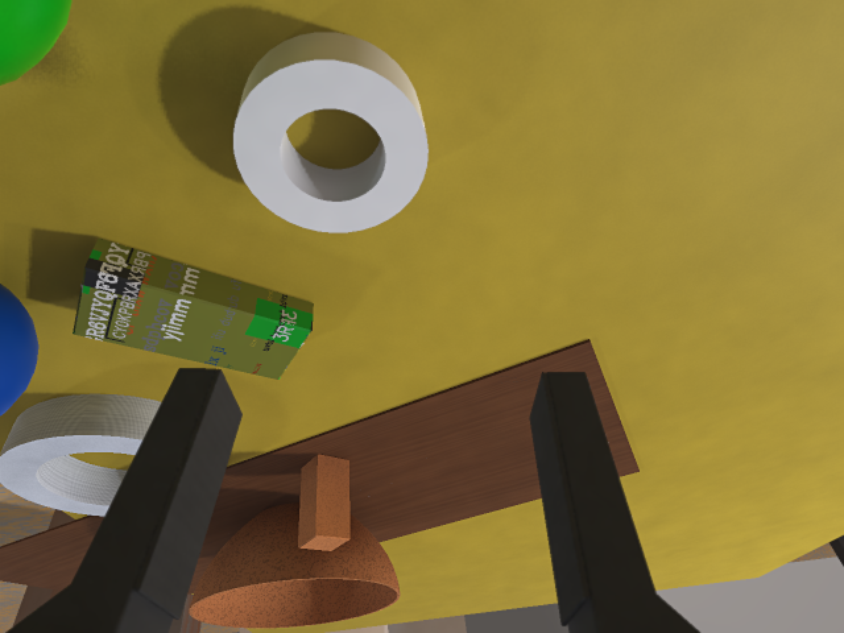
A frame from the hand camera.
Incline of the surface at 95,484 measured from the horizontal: 90 degrees
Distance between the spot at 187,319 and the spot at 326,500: 169 mm
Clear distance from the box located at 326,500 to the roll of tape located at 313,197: 206 mm
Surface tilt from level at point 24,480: 0 degrees
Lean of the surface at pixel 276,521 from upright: 40 degrees
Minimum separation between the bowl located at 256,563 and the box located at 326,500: 19 mm
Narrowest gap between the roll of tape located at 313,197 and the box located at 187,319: 53 mm
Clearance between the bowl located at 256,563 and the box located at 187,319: 164 mm
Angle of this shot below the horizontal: 40 degrees
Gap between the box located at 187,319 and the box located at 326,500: 112 mm
